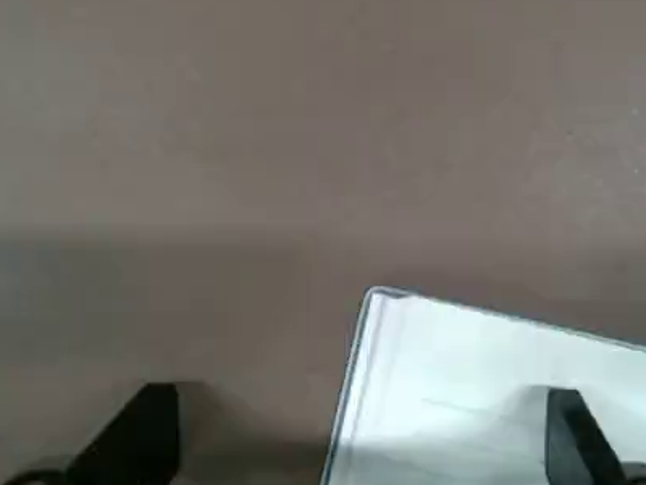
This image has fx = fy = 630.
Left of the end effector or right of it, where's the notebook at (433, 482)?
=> right
